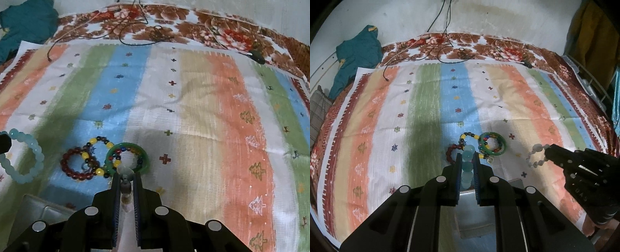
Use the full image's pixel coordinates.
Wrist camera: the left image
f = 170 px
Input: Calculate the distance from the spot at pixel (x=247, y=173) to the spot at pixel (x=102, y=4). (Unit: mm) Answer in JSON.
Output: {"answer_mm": 1000}
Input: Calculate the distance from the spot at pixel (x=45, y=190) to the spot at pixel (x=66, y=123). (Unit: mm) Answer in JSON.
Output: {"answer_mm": 155}
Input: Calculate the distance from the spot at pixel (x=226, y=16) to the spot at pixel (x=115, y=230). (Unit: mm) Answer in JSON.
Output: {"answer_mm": 970}
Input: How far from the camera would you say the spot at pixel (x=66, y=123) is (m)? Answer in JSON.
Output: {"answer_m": 0.333}
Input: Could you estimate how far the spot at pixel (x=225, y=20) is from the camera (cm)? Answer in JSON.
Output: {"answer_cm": 67.3}
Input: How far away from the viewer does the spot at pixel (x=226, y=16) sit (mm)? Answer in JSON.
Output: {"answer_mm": 693}
